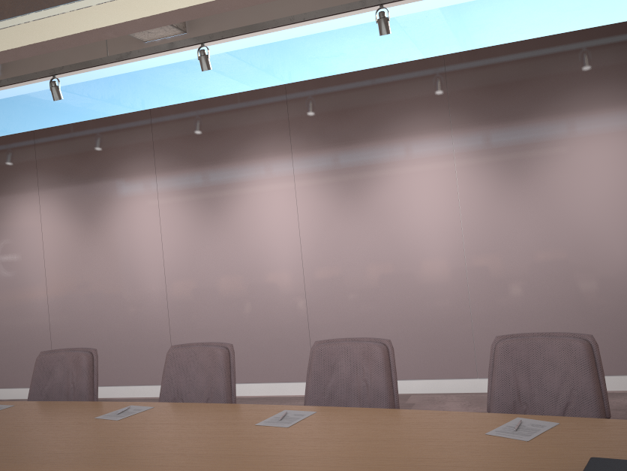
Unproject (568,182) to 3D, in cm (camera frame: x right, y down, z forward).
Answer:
(217, -45, 564)

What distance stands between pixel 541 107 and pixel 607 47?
697 millimetres

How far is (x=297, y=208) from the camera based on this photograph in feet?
21.3

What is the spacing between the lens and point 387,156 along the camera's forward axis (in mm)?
6169

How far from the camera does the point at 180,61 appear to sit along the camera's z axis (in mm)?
7261

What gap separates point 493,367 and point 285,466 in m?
1.34

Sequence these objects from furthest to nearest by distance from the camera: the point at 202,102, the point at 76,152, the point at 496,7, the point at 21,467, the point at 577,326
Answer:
the point at 76,152
the point at 202,102
the point at 496,7
the point at 577,326
the point at 21,467

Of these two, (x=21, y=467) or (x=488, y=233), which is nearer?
(x=21, y=467)

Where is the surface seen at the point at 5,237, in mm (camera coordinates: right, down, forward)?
(-3571, 16, 7731)

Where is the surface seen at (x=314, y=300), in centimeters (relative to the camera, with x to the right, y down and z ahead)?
(1, 62, 645)

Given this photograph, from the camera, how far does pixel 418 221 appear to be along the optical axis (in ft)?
20.0

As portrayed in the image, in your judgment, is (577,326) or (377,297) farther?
(377,297)

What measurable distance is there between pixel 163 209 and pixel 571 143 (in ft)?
13.3

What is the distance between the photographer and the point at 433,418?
267 cm

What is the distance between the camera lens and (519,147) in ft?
18.9

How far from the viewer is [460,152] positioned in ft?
19.5

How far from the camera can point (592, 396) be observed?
2924 mm

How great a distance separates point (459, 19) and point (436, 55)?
0.39 meters

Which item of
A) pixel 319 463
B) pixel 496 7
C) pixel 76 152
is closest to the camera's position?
pixel 319 463

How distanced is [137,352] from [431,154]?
3734mm

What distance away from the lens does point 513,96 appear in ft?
18.9

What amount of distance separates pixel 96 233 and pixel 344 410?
5.11 m
